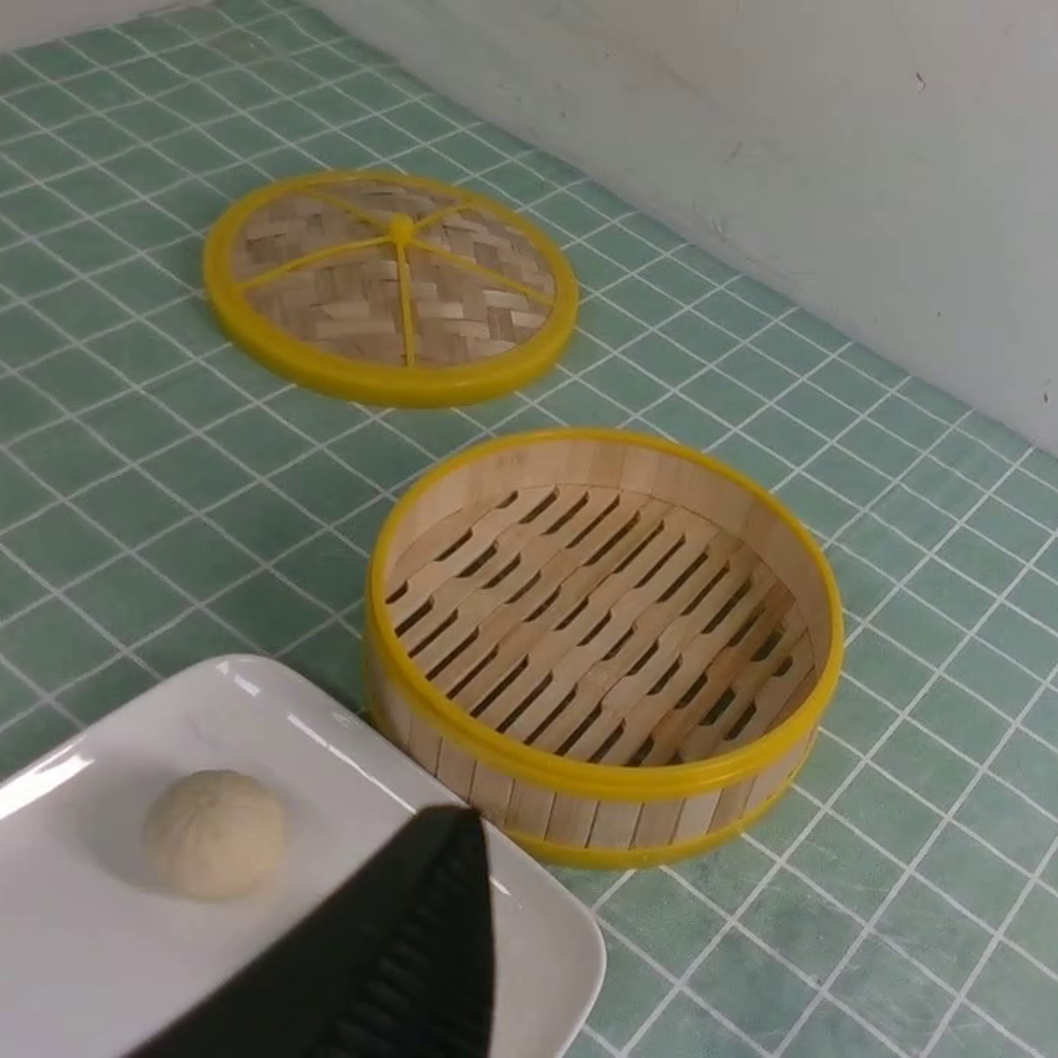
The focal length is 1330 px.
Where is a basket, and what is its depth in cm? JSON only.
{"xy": [603, 604], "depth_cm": 66.8}
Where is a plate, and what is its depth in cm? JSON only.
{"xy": [2, 945], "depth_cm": 50.2}
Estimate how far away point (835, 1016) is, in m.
0.566
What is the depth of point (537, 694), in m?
0.620
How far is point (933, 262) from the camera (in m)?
0.880
